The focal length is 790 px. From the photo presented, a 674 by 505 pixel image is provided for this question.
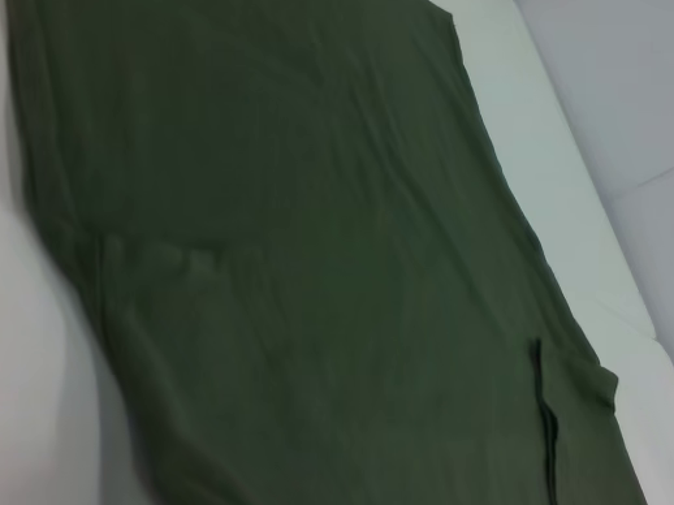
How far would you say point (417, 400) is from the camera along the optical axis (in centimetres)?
40.7

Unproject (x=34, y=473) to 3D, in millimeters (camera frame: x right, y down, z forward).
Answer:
(-85, 62, 219)

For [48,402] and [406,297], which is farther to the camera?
[406,297]

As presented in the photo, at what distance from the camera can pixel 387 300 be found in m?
0.432

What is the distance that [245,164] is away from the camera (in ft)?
1.245

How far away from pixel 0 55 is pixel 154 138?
0.066 meters

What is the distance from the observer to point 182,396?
10.71 inches

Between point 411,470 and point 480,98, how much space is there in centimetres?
50.3

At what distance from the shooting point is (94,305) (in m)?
0.265

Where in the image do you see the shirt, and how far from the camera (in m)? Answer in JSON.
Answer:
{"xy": [283, 285], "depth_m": 0.355}

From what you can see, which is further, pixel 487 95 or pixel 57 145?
pixel 487 95

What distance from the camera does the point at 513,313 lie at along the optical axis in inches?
22.72

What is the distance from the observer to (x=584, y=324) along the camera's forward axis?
0.714 m

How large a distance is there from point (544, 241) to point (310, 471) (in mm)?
483

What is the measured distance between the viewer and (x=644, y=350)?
843 mm

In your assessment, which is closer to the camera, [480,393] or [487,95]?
[480,393]

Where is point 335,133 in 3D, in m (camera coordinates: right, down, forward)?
(-0.001, -0.072, 0.482)

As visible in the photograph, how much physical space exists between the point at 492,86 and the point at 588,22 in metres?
0.331
